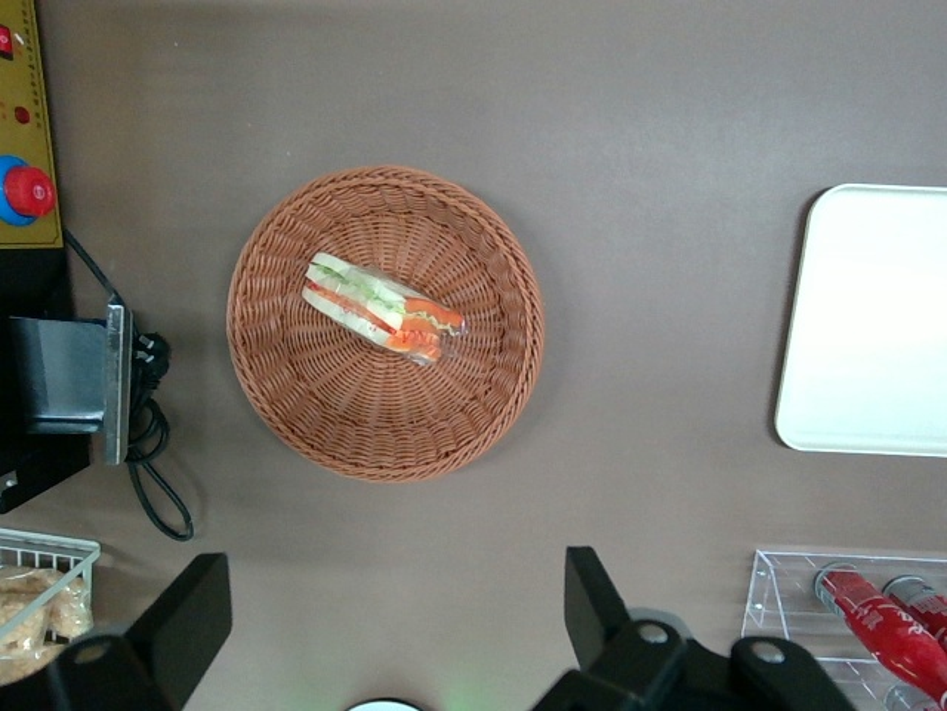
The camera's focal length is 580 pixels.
Which is the smaller physical object here, the sandwich or the round reddish-brown basket at pixel x=444, y=446?
sandwich
To get to the red stop button, what vertical direction in the photo does the cream tray at pixel x=872, y=319 need to move in?
up
From the viewpoint of the camera, is the cream tray at pixel x=872, y=319 to the right or left of the round reddish-brown basket at pixel x=444, y=446?
right
If the red stop button at pixel x=30, y=191 had to go to where the round reddish-brown basket at pixel x=444, y=446 is, what would the move be in the camera's left/right, up/down and forward/back directions? Measure in inches. Use signs: + is left and down and forward.
-14.3, 9.2, 2.5
